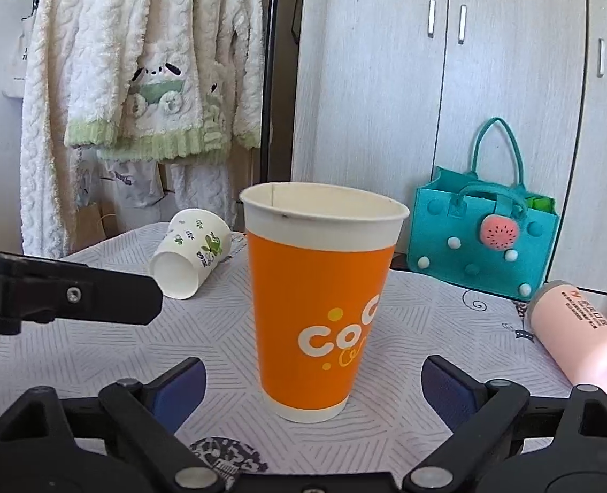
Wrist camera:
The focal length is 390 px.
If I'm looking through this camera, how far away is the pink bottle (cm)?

25.6 cm

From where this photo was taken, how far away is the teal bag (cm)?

69.7 cm

